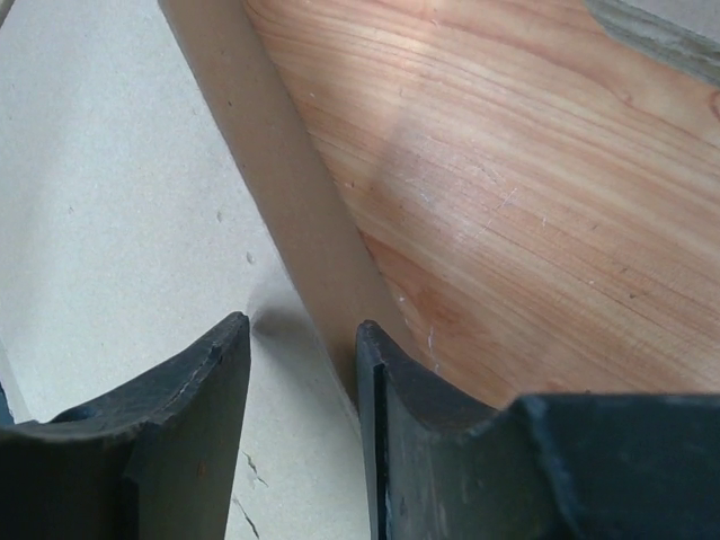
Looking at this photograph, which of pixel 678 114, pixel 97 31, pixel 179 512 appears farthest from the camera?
pixel 97 31

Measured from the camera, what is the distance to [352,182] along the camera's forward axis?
0.195 m

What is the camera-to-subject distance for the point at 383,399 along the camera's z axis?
0.083 meters

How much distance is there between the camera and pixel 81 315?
0.195 meters

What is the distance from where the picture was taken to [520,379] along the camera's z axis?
0.175 meters

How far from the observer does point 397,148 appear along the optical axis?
0.603 feet

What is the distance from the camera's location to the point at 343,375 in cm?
14.0

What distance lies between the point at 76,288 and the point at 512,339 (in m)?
0.175

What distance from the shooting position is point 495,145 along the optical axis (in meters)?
0.167

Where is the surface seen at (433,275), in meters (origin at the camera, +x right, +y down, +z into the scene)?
(0.027, 0.002, 0.185)

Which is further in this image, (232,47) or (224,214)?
(232,47)

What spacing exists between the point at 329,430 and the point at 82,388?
0.419 feet

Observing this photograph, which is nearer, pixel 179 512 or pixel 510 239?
pixel 179 512

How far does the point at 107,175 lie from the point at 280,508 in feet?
0.438

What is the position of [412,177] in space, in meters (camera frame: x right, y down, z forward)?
(0.019, -0.034, 0.182)

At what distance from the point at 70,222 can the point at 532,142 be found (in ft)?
0.585

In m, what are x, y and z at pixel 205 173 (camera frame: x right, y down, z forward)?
(-0.049, -0.031, 0.150)

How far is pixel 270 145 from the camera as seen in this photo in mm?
168

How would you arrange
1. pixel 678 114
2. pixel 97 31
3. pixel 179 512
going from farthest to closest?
pixel 97 31 → pixel 678 114 → pixel 179 512

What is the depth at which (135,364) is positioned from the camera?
0.181 meters

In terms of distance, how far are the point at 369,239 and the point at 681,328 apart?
106 millimetres

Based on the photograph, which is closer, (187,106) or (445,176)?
(187,106)

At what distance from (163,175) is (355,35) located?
90 mm
